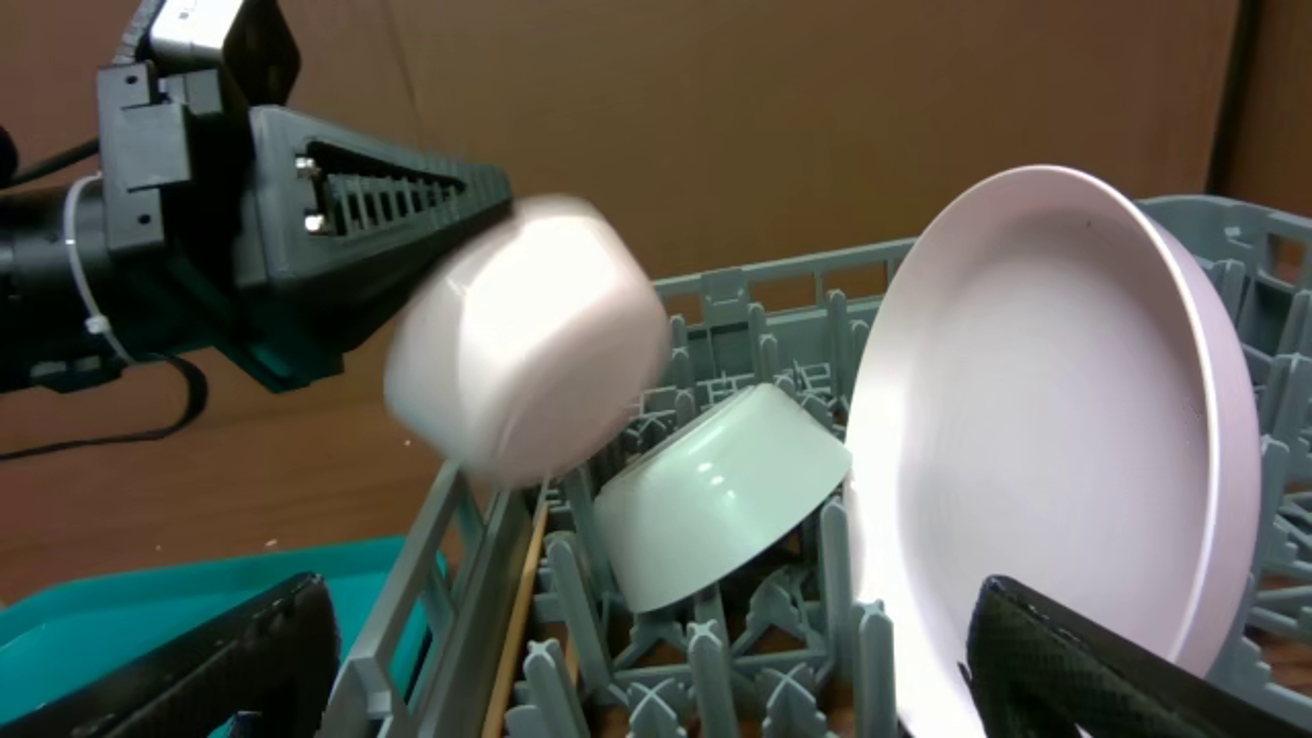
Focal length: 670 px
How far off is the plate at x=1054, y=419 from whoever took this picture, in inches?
Approx. 8.3in

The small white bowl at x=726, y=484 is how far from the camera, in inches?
Approx. 9.4in

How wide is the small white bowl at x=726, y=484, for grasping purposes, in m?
Approx. 0.052m

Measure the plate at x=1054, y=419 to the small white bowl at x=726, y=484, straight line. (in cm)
Approx. 10.8cm

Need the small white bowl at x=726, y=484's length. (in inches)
Approx. 4.0in

